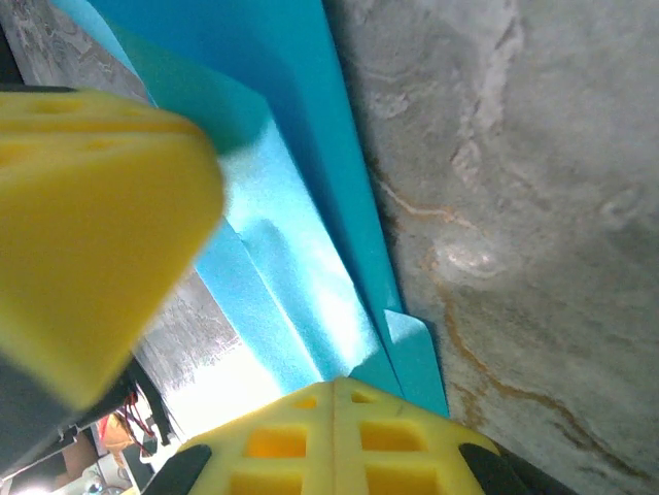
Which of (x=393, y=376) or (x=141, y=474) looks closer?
(x=393, y=376)

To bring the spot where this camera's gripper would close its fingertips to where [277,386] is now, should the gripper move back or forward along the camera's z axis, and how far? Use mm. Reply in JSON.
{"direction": "forward", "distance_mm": 29}

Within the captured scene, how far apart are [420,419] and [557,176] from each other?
1.89 inches

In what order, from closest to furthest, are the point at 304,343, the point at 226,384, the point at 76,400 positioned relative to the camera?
the point at 76,400
the point at 304,343
the point at 226,384

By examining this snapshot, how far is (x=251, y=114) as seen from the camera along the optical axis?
67mm

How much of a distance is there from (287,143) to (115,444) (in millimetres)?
1005

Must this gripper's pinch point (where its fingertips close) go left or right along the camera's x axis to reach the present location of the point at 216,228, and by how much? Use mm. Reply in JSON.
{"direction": "left", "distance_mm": 21}

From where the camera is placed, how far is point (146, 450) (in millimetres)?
419

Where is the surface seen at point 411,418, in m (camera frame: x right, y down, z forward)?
(0.014, 0.030, 0.072)

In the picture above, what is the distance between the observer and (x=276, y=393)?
12.7 cm

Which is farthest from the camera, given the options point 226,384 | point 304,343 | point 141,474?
point 141,474

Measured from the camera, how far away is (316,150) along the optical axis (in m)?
0.064

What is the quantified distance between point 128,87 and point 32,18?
0.159 metres

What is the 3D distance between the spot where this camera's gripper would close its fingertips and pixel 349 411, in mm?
20

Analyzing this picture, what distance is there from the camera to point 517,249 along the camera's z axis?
0.165ft

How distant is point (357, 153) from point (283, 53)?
0.019 metres

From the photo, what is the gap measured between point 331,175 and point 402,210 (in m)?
0.013

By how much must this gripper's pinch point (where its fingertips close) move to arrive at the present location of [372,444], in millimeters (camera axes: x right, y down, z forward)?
(6, 0, -22)

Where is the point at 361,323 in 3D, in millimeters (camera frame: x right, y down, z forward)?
(6, 14, 74)

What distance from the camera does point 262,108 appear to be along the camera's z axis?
0.213 feet

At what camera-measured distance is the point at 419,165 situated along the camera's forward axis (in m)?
0.057

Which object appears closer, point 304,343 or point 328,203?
point 328,203

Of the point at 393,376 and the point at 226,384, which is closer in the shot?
the point at 393,376

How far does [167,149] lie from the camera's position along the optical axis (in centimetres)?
6.0

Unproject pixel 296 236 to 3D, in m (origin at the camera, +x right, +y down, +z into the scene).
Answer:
(-0.006, -0.002, 0.075)

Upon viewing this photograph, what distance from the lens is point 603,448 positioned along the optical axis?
0.050m

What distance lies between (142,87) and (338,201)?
0.341 feet
